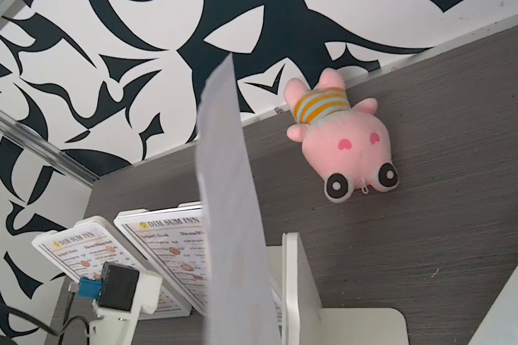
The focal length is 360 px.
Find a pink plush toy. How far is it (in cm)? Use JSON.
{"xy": [342, 136], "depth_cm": 45.6}
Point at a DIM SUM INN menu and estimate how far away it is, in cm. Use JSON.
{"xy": [88, 245], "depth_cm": 50.9}
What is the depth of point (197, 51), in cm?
63.8
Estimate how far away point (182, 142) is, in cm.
83.7
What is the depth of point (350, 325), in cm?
43.1
